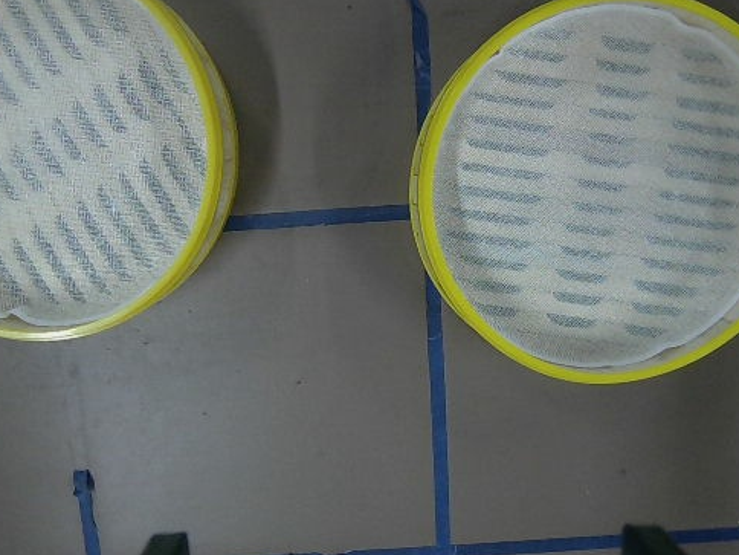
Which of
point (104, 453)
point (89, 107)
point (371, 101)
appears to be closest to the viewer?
point (89, 107)

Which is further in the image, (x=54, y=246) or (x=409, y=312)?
(x=409, y=312)

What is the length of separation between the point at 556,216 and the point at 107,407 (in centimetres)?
31.9

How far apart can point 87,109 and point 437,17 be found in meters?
0.219

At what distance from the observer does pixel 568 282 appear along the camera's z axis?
444 millimetres

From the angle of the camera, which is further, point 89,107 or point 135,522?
point 135,522

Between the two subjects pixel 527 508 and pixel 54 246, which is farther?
pixel 527 508

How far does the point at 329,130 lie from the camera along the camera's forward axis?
0.452 metres

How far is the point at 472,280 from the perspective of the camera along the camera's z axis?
1.443 ft

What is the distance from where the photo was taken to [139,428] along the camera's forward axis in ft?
1.566

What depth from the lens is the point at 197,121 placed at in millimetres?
420

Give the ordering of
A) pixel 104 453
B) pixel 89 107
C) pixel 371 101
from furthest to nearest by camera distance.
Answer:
pixel 104 453, pixel 371 101, pixel 89 107

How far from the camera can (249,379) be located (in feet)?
1.556

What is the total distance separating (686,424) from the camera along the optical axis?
489mm

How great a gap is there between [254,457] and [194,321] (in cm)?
10.2

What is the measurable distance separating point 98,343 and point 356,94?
0.235 metres

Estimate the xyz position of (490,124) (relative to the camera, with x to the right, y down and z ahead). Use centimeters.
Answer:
(7.2, -9.0, 42.5)

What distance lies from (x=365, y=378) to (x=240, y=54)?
0.223 meters

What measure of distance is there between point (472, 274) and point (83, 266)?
239 millimetres

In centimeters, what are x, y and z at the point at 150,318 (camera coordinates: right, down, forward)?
(-14.5, 2.7, 46.6)

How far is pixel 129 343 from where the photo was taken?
468mm

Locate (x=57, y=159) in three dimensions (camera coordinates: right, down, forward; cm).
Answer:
(-18.8, -7.1, 42.3)

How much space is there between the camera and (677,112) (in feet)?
1.410
